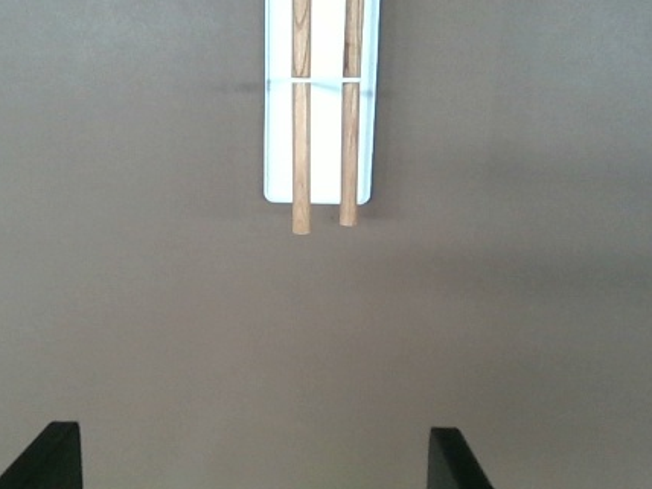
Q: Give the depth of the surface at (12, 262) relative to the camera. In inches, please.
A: 23.9 in.
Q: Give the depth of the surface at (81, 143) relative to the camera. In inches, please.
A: 22.7 in.
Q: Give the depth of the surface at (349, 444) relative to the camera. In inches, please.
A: 26.4 in.
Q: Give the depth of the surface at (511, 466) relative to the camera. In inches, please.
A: 26.8 in.
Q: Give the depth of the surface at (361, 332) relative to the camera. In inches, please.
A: 25.0 in.
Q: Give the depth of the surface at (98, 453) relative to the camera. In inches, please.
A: 26.4 in.
